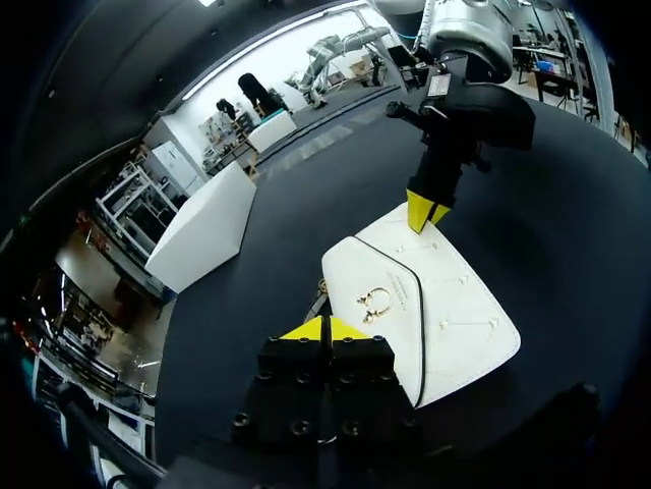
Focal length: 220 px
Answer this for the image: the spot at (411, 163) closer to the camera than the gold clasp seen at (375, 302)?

no

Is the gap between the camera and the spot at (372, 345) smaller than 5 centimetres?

no

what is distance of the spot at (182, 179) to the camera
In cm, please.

around 391.1 centimetres

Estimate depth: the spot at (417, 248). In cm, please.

around 20.2 centimetres

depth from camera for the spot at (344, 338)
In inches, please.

around 3.6 inches

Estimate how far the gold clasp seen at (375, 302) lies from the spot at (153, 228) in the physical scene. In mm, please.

around 3953 millimetres

